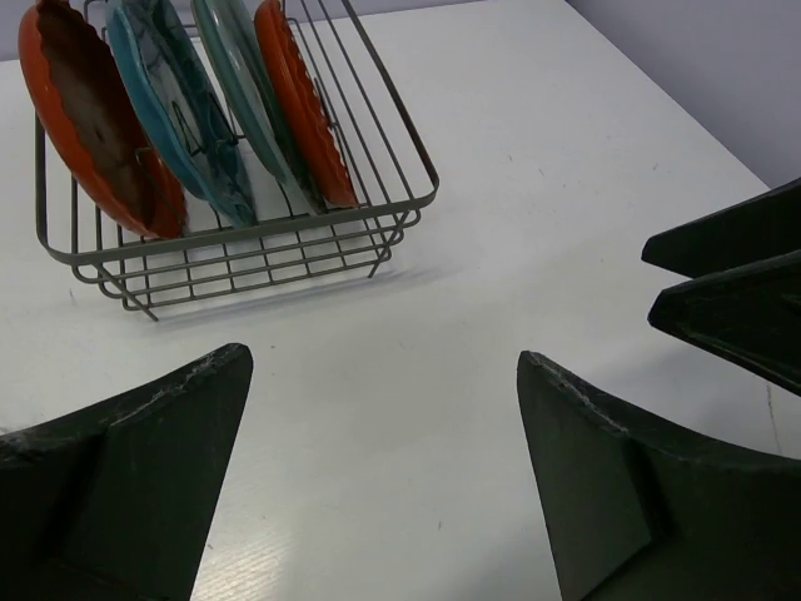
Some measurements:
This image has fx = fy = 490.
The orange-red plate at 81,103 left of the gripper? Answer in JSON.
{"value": true}

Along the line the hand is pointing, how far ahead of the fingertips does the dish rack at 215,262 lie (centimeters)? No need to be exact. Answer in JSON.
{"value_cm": 18}

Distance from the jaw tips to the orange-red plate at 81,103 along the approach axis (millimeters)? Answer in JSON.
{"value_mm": 203}

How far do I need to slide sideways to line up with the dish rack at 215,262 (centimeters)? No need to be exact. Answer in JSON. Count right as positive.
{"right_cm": -13}

